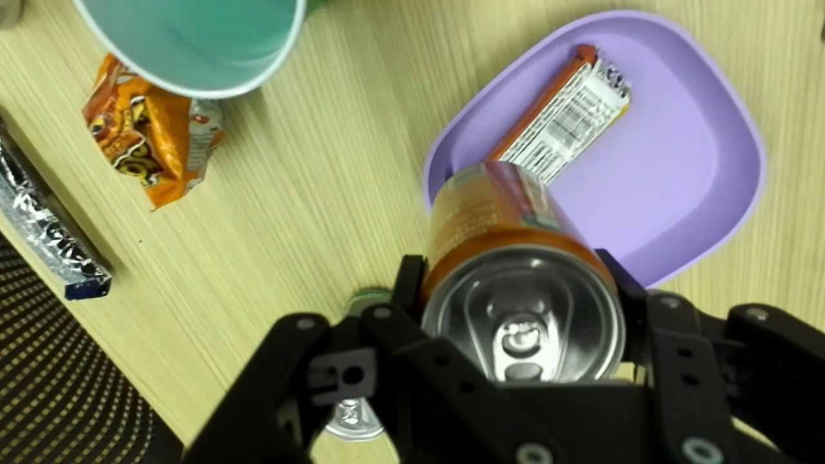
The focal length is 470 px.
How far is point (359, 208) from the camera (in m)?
0.35
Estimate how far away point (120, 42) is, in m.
0.19
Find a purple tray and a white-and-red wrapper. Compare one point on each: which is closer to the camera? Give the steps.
Purple tray: pixel (683, 160), depth: about 31.0 cm
White-and-red wrapper: pixel (567, 119), depth: about 27.3 cm
Comparison: 27.3 < 31.0
Answer: white-and-red wrapper
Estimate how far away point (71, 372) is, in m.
0.64
